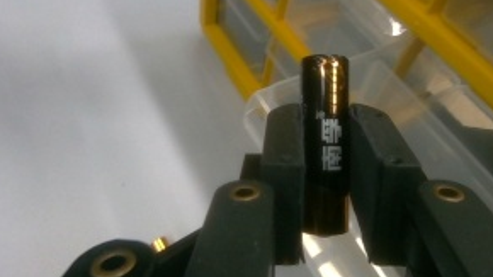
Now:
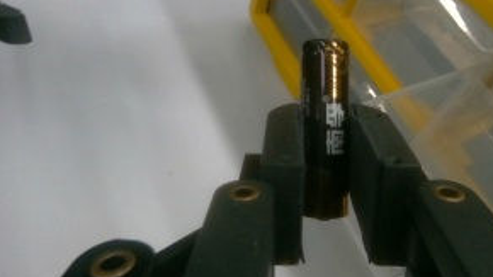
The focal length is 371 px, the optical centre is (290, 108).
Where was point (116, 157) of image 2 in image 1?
[67, 172]
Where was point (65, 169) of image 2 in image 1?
[14, 188]
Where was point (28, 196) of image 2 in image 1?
out of view
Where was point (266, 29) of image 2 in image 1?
[216, 39]
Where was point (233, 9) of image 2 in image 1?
[185, 22]
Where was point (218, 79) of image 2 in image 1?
[170, 90]
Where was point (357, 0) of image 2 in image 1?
[289, 3]
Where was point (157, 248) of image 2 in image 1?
hidden
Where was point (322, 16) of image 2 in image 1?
[260, 20]
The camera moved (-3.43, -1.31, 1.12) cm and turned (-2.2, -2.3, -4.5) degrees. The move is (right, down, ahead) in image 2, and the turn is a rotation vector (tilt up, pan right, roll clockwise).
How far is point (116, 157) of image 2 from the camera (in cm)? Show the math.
Match in image 1: (67, 172)
Lens distortion: small
Without the rotation = (67, 172) rotated by (2.2, 2.3, 4.5) degrees = (84, 140)
Parallax in x = 84 − 116 = -32 px
Pixels from centre = 84 − 290 = -206 px
Depth = (focal length × move right − pixels from centre × move ahead) ÷ parallax = (371 × (-3.43) − (-206) × 1.12) ÷ (-32) = (-1272.53 − (-230.72)) ÷ (-32) = -1041.81 ÷ (-32) = 32.6 cm
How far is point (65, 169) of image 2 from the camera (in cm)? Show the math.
Match in image 1: (14, 188)
Lens distortion: small
Without the rotation = (14, 188) rotated by (2.2, 2.3, 4.5) degrees = (33, 151)
Parallax in x = 33 − 65 = -32 px
Pixels from centre = 33 − 290 = -257 px
Depth = (focal length × move right − pixels from centre × move ahead) ÷ parallax = (371 × (-3.43) − (-257) × 1.12) ÷ (-32) = (-1272.53 − (-287.84)) ÷ (-32) = -984.69 ÷ (-32) = 30.8 cm
